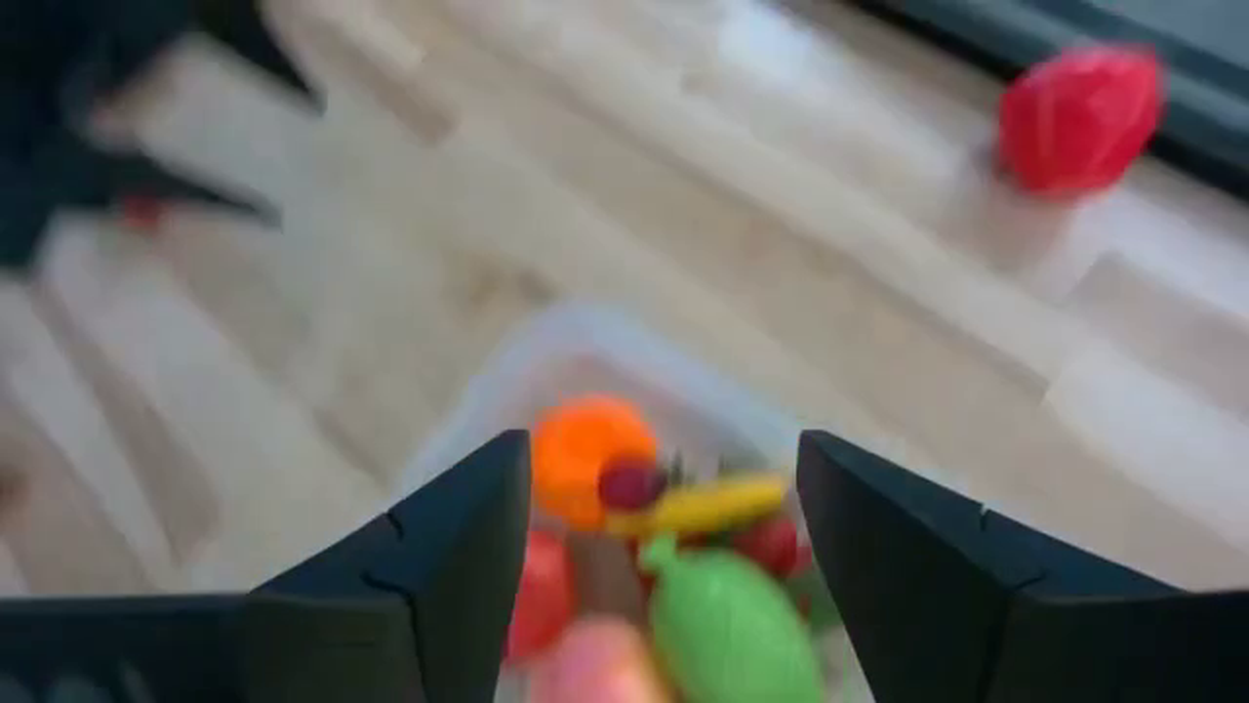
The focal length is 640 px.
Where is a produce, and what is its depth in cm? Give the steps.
Position in the image: (672, 567)
Opposite edges: (650, 619), (801, 619)
Size in pixels = 801 - 650 = 151 px
Actual size ≈ 5.0 cm
Distance from the camera = focal length · actual size / size in pixels = 640 · 5.0 / 151 = 21.2 cm
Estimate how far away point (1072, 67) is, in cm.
26.2
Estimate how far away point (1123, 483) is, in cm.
24.9
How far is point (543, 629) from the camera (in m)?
0.219
